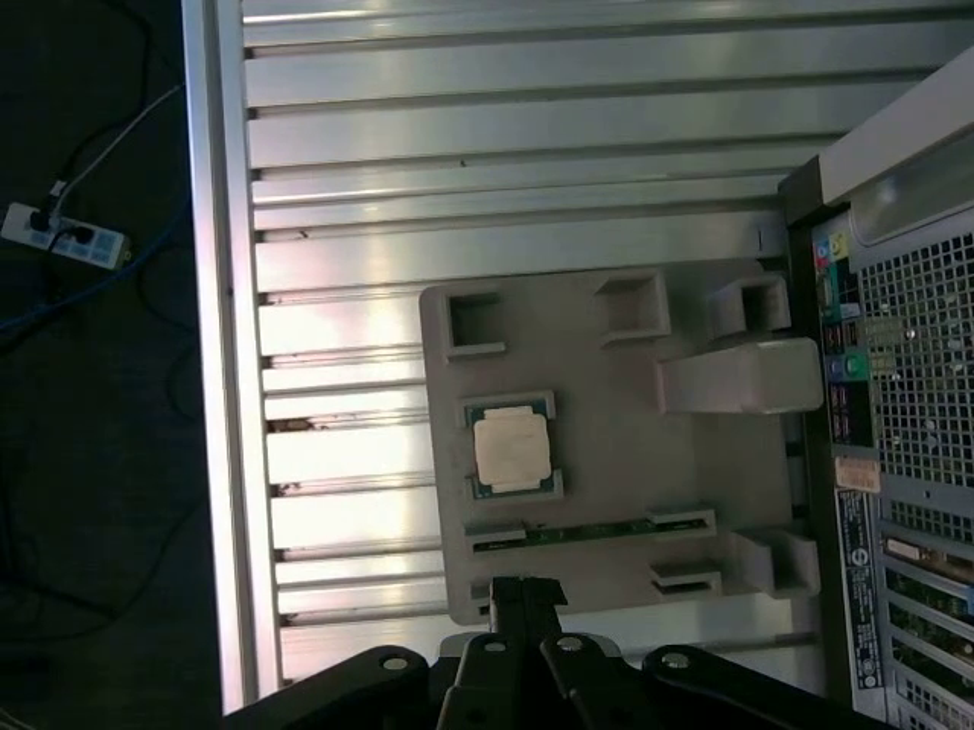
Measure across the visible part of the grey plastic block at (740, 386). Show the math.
Physical size ≈ 2.8 cm
Opposite edges: (737, 345), (743, 413)
Size in pixels = √((743 - 737)² + (413 - 345)²) = 68 px
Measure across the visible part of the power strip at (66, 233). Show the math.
Physical size ≈ 7.1 cm
Opposite edges: (61, 254), (71, 219)
Size in pixels = √((71 - 61)² + (254 - 219)²) = 36 px
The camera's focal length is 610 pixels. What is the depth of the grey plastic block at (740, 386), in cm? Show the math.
Depth = focal length · physical size / size in pixels = 610 · 2.8 / 68 = 25.1 cm
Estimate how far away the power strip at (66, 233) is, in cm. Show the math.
Depth = focal length · physical size / size in pixels = 610 · 7.1 / 36 = 120.3 cm
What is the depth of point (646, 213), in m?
0.38
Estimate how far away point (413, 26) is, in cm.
38.2
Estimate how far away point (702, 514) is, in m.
0.34
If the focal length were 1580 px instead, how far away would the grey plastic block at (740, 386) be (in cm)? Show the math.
Depth = focal length · physical size / size in pixels = 1580 · 2.8 / 68 = 65.1 cm
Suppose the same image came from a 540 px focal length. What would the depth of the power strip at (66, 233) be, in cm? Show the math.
Depth = focal length · physical size / size in pixels = 540 · 7.1 / 36 = 106.5 cm
